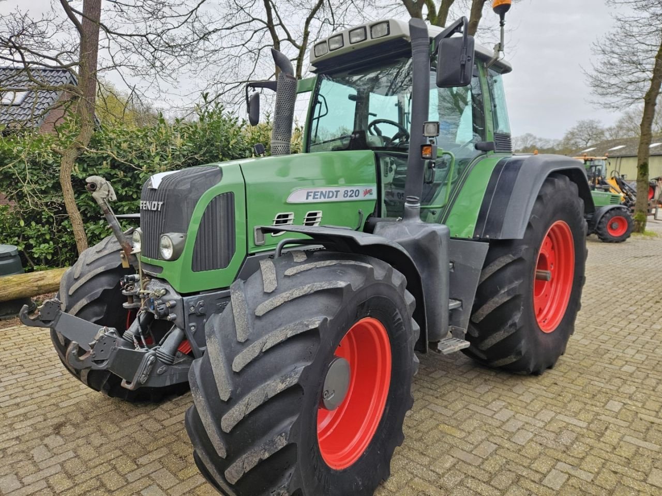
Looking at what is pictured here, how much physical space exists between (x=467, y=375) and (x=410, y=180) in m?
1.70

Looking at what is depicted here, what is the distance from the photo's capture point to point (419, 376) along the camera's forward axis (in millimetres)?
3600

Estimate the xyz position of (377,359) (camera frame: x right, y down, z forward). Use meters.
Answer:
(0.23, 0.57, 2.38)

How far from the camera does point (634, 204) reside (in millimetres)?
16375

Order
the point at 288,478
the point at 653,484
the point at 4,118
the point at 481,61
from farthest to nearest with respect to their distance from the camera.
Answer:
the point at 4,118 → the point at 481,61 → the point at 653,484 → the point at 288,478

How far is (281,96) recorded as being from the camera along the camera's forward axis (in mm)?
3373

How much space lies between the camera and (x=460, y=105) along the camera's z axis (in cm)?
337

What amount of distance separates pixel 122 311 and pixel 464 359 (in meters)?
2.67

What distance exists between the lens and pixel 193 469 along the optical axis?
8.06ft

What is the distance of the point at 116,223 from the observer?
252cm

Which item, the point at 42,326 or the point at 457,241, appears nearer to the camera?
the point at 42,326

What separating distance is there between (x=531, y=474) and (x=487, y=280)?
4.08ft

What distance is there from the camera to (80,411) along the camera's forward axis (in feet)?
10.3

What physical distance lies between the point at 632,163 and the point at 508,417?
2049 inches

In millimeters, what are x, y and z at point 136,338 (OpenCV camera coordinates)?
(-1016, 475, 2461)

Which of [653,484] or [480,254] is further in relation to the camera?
[480,254]

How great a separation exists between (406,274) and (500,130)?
1.87 metres

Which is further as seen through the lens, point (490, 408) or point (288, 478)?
point (490, 408)

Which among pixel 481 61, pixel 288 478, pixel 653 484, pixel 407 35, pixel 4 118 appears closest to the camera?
pixel 288 478

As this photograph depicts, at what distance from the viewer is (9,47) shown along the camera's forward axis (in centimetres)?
528

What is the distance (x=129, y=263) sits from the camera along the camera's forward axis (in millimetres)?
2756

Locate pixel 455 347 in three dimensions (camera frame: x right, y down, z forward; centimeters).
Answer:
(77, 62, 289)

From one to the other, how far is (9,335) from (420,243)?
4374 millimetres
